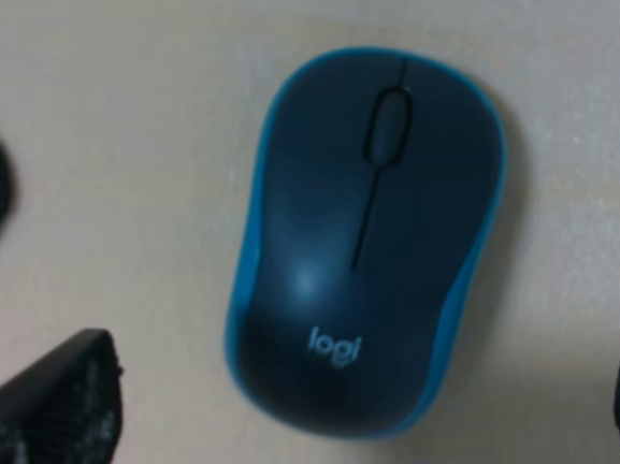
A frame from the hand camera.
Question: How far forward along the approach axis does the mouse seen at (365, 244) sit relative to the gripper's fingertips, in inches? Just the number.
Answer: 1.4

